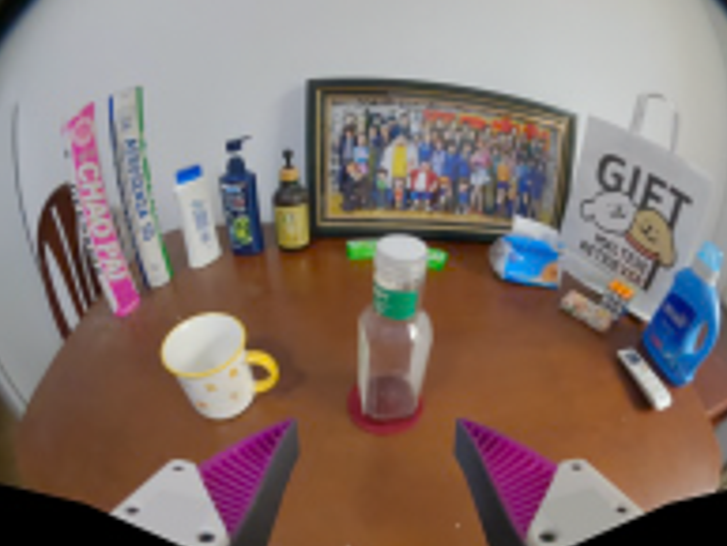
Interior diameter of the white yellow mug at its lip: 89 mm
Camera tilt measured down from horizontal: 32 degrees
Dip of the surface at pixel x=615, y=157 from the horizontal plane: 88 degrees
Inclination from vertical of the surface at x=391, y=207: 9 degrees
